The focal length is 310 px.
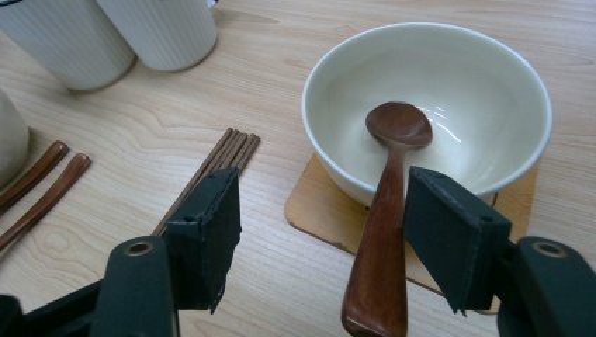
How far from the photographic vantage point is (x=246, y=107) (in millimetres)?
268

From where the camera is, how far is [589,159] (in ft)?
0.644

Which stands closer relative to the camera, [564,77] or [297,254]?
[297,254]

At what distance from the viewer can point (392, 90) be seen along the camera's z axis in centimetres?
21.5

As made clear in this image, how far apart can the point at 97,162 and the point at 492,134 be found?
0.300 meters

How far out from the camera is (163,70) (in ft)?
1.003

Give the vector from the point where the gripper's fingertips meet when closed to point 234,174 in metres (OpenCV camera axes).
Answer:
(-0.028, -0.005, -0.017)

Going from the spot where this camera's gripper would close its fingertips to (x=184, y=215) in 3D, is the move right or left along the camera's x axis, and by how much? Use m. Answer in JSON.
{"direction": "left", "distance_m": 0.035}

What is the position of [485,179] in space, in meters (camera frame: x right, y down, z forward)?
(0.103, 0.006, 0.165)

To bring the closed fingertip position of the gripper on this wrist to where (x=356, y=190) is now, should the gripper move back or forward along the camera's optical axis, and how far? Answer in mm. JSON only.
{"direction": "forward", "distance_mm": 33}

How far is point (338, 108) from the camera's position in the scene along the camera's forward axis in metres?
0.201

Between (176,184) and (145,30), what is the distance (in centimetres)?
14.1

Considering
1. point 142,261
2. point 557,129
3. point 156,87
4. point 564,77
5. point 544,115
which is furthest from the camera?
point 156,87

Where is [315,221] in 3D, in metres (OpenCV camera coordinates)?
(0.012, 0.035, 0.201)

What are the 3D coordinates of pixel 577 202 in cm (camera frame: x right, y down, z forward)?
(17.0, 2.1, 18.4)

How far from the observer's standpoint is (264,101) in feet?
0.879

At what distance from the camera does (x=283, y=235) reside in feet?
0.667

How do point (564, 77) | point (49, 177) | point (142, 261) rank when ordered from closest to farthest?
point (142, 261) < point (564, 77) < point (49, 177)

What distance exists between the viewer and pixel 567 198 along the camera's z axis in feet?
0.610

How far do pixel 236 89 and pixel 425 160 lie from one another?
0.175 m

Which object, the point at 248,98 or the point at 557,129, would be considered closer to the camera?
the point at 557,129

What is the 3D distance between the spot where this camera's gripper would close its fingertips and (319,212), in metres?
0.095

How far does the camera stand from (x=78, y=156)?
0.259m

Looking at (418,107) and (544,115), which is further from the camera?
(418,107)

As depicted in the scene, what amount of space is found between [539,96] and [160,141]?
0.263 metres

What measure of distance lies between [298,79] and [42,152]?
24.6 cm

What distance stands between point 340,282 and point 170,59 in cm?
25.2
